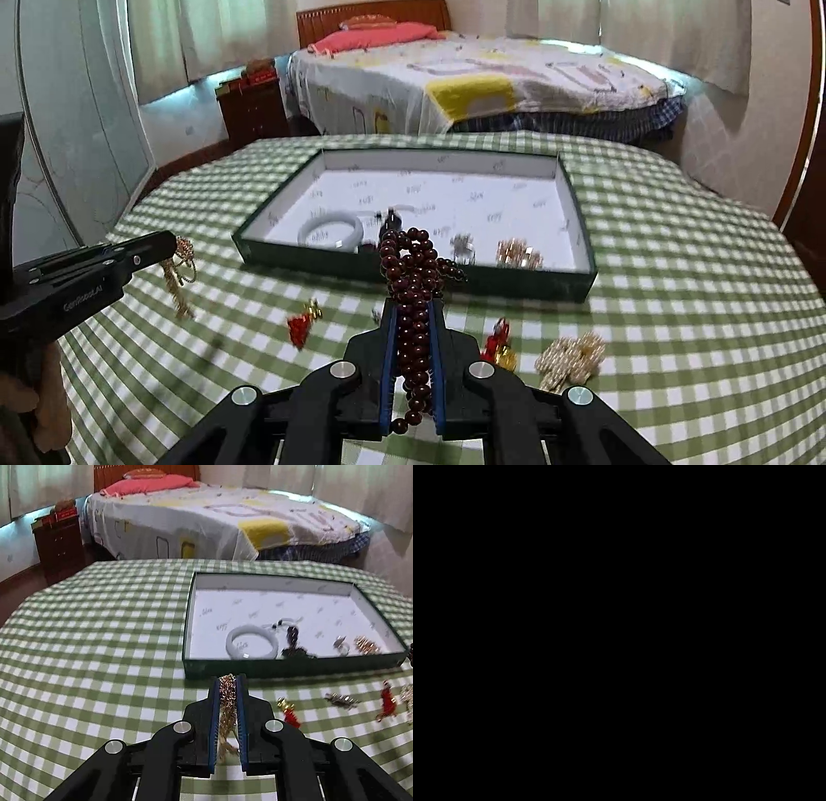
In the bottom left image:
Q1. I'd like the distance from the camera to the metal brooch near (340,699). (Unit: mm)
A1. About 215 millimeters

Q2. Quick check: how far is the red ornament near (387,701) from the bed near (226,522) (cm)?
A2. About 58.4 centimeters

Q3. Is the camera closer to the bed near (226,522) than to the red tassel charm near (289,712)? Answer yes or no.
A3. No

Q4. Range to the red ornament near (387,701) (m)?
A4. About 0.200 meters

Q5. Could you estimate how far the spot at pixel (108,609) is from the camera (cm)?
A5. About 36.1 centimeters

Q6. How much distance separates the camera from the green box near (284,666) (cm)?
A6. About 23.7 centimeters

